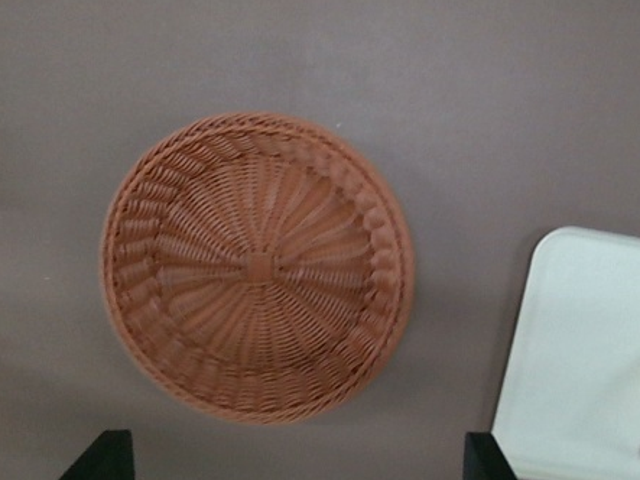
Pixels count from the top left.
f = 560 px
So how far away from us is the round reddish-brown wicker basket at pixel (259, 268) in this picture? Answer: approx. 561 millimeters
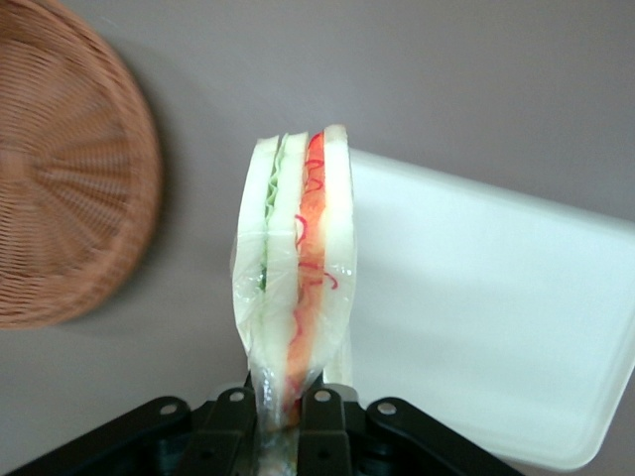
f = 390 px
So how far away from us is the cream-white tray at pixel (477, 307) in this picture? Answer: approx. 389 millimeters
